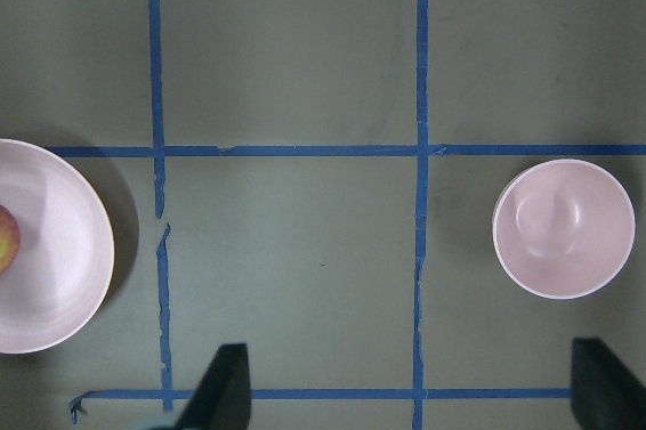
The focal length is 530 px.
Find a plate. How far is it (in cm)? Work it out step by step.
Location: (54, 286)
Edges: (57, 156), (57, 343)
Size in the image = 343 - 156 = 187 px
Actual size ≈ 17.1 cm
Depth = focal length × actual size / size in the image = 530 × 17.1 / 187 = 48.5 cm
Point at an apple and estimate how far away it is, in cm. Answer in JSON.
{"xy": [8, 224], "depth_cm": 46.1}
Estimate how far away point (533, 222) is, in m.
0.500
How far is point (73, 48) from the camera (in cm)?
47.9
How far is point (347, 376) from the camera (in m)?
0.514
